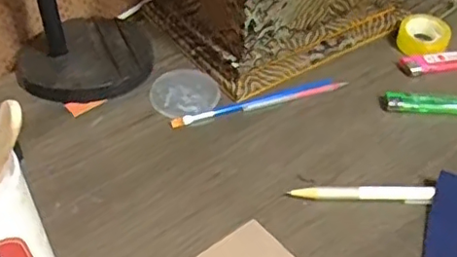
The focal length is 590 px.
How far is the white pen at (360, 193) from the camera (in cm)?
47.0
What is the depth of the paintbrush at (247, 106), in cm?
54.7
